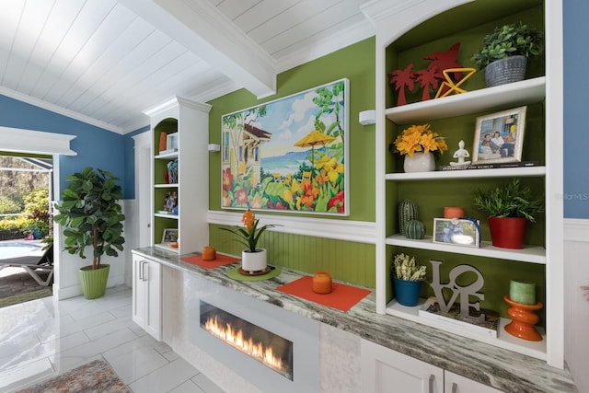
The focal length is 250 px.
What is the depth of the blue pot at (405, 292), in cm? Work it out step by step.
Endpoints: (407, 280), (407, 306)
Physical size ≈ 13.3 cm
Apparent size = 306 - 280 = 26 px
Distance = focal length * physical size / apparent size = 250 * 13.3 / 26 = 127.9 cm
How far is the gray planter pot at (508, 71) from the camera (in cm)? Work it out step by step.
Endpoints: (484, 75), (526, 66)
Physical size ≈ 17.5 cm
Apparent size = sqrt((526 - 484)^2 + (75 - 66)^2) = 43 px
Distance = focal length * physical size / apparent size = 250 * 17.5 / 43 = 101.7 cm
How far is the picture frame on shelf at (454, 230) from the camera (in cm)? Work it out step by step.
Endpoints: (433, 228), (480, 233)
Physical size ≈ 21.8 cm
Apparent size = sqrt((480 - 433)^2 + (233 - 228)^2) = 47 px
Distance = focal length * physical size / apparent size = 250 * 21.8 / 47 = 116.0 cm
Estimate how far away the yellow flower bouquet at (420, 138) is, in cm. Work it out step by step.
Endpoints: (393, 143), (445, 140)
Physical size ≈ 26.0 cm
Apparent size = sqrt((445 - 393)^2 + (143 - 140)^2) = 52 px
Distance = focal length * physical size / apparent size = 250 * 26.0 / 52 = 125.0 cm
